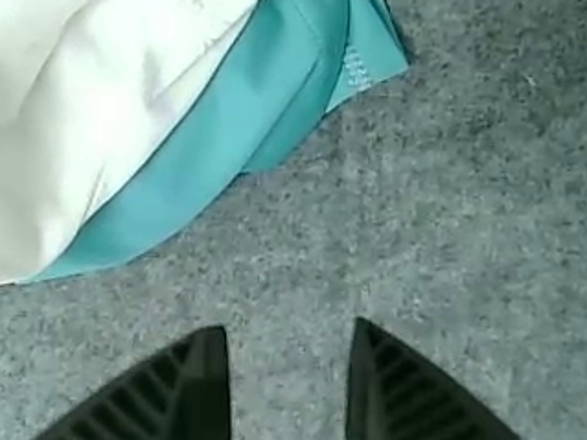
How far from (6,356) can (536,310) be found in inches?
6.77

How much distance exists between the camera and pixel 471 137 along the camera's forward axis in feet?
0.81

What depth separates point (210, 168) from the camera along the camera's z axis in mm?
236

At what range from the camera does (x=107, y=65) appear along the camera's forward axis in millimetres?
214

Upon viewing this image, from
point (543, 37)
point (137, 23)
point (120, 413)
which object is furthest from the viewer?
point (543, 37)

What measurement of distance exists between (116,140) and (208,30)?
0.124 ft

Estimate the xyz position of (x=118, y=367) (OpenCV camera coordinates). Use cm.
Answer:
(-5.7, 4.8, 27.1)

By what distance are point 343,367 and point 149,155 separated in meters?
0.09

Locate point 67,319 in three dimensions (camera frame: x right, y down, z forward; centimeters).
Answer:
(-7.5, 3.3, 27.4)

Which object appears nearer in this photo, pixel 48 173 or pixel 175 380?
pixel 175 380

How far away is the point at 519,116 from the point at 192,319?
0.12m

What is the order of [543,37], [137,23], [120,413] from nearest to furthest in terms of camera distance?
[120,413] → [137,23] → [543,37]

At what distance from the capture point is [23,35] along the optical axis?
0.20m

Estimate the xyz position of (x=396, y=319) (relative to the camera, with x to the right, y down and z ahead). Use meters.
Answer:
(0.031, 0.030, 0.254)

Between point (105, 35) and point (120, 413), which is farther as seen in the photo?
point (105, 35)

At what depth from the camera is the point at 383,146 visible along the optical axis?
0.825 feet

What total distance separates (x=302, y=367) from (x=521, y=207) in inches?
3.25

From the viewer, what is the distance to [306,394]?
261 millimetres

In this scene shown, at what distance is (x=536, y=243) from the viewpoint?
9.69 inches

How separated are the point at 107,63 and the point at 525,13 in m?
0.12

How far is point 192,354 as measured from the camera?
121mm

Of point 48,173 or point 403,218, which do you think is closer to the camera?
point 48,173

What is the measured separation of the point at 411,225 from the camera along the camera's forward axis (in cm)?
25.2
